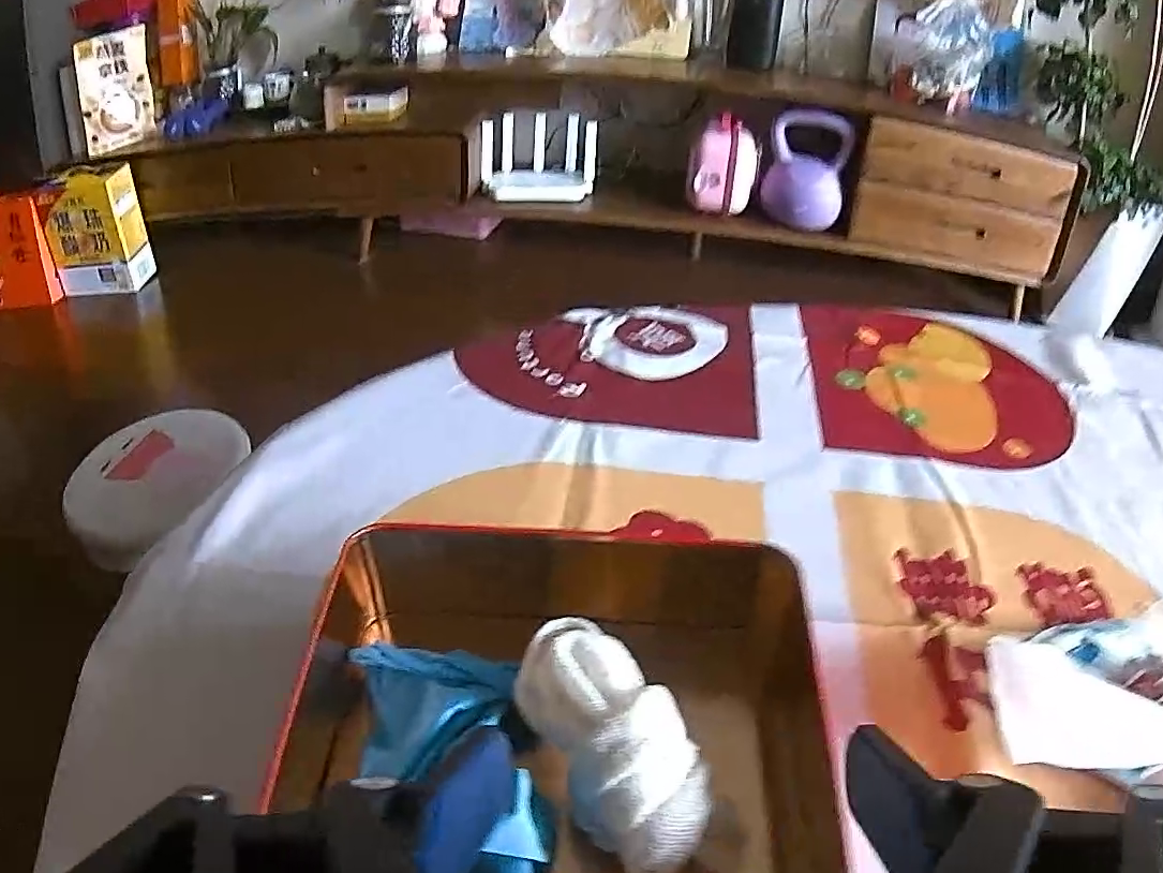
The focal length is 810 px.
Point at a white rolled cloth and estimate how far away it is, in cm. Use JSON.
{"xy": [622, 748], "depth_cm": 25.3}
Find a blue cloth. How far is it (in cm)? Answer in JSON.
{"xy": [429, 705], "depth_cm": 28.2}
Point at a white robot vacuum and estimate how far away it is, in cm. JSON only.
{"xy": [150, 479], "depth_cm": 85.4}
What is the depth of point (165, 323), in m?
1.491
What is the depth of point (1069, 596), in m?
0.414
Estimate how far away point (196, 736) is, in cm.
29.5
